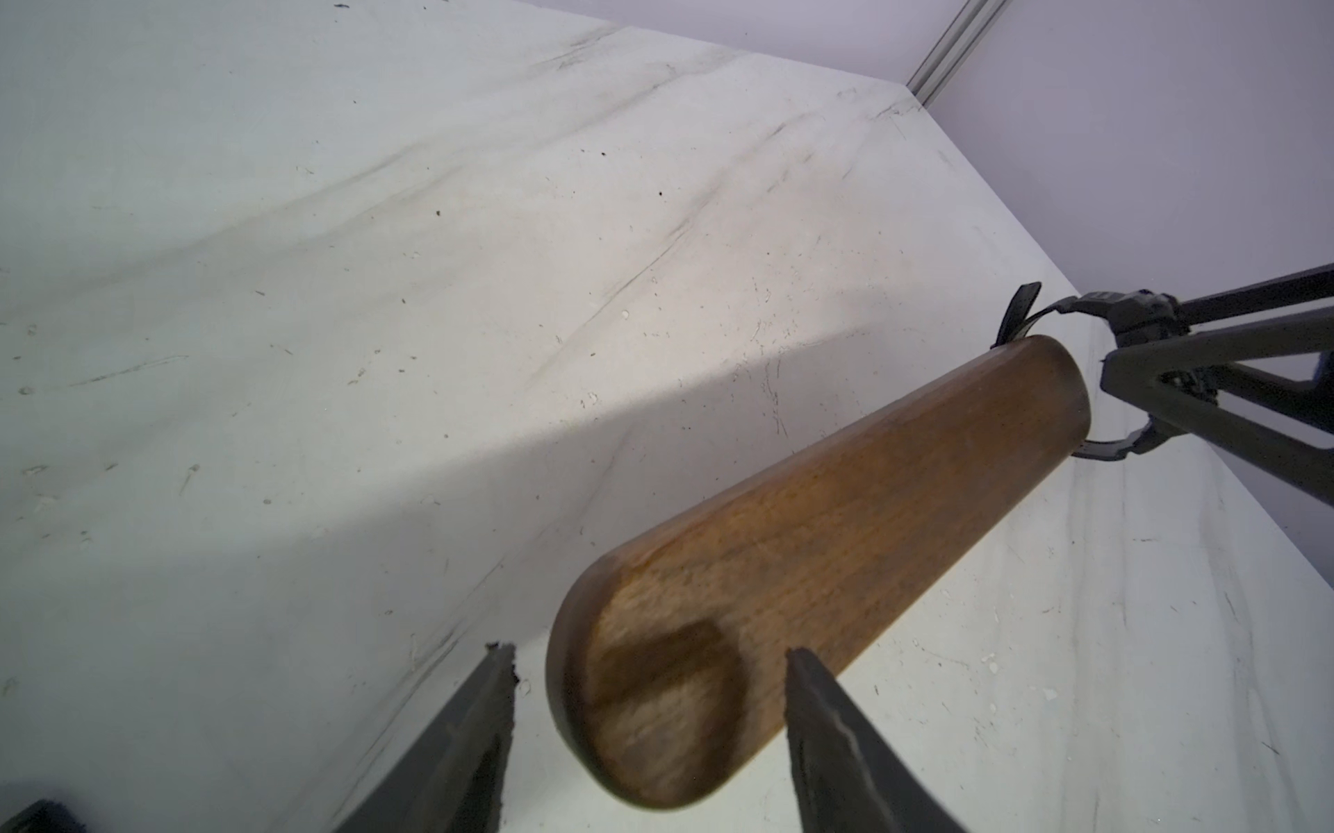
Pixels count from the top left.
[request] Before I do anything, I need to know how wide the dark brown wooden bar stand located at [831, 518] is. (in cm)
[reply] 5.2 centimetres wide.
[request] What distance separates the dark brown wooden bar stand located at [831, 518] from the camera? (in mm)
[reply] Its depth is about 125 millimetres.
